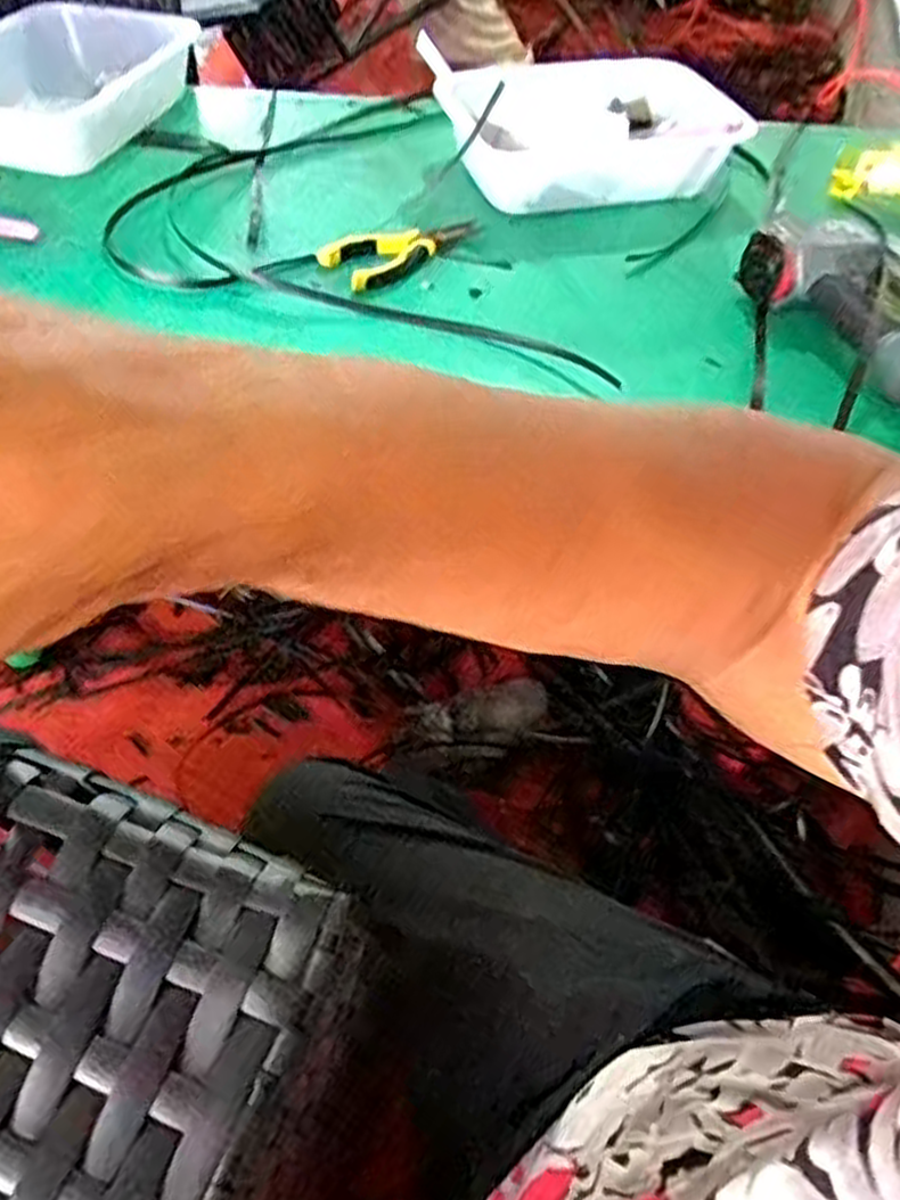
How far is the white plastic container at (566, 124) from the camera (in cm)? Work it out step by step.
Edges: (433, 95), (757, 132)
Actual size across the view ≈ 32.4 cm
Size in pixels = √((757 − 433)² + (132 − 95)²) = 326 px
Focal length ≈ 870 px
Depth = focal length × actual size / size in pixels = 870 × 32.4 / 326 = 86.5 cm
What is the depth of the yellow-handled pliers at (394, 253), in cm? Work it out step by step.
Edges: (327, 270), (470, 222)
Actual size across the view ≈ 13.6 cm
Size in pixels = √((470 − 327)² + (270 − 222)²) = 151 px
Depth = focal length × actual size / size in pixels = 870 × 13.6 / 151 = 78.4 cm
